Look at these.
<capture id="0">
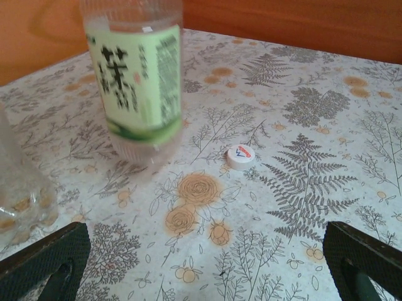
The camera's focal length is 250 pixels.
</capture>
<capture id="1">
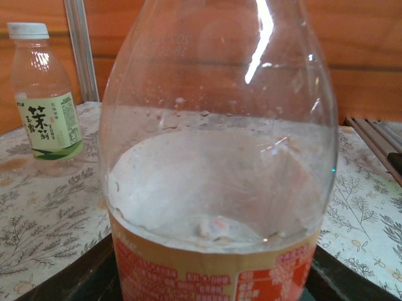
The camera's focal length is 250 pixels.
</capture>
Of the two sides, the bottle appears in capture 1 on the left.
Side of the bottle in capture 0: left.
